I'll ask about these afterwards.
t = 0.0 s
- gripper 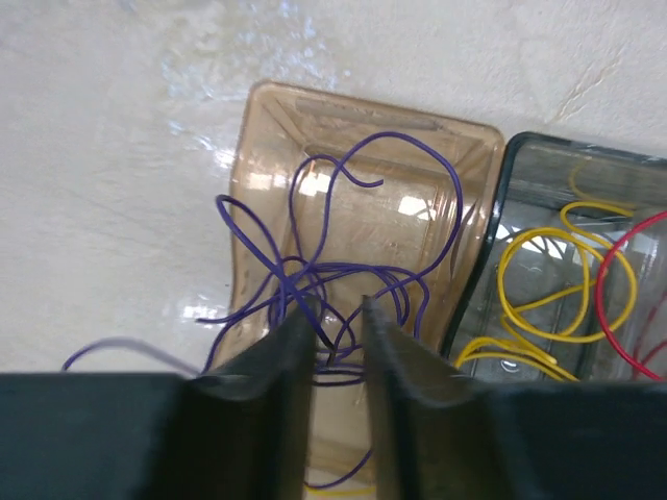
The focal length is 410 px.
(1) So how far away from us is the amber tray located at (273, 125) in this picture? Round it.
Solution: 13 centimeters
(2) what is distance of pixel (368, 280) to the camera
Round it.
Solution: 19 centimeters
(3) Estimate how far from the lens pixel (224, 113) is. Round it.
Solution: 20 centimeters
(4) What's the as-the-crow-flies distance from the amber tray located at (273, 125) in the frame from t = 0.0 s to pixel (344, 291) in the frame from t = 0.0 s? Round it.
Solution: 9 centimeters
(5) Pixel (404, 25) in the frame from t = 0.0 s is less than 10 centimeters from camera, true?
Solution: no
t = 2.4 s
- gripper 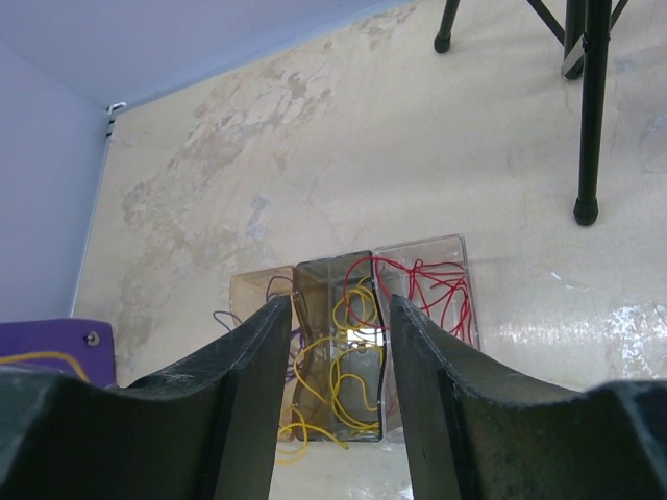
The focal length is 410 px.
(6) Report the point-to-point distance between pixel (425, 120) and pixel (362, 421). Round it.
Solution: 33 centimeters
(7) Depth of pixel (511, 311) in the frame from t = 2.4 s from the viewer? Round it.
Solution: 37 centimeters
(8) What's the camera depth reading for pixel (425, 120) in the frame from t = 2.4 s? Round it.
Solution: 46 centimeters
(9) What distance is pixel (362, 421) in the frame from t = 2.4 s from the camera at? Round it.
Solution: 39 centimeters
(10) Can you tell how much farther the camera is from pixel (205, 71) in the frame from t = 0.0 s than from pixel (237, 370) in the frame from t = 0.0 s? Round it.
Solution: 11 centimeters
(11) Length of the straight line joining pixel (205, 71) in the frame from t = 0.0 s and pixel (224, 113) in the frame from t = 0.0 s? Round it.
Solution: 2 centimeters
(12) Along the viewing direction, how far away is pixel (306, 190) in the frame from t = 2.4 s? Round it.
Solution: 51 centimeters
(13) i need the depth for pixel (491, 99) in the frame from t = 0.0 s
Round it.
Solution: 18 centimeters
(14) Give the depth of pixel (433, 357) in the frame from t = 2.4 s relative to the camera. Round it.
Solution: 9 centimeters
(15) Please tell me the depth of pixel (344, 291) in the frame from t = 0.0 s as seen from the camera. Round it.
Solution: 19 centimeters
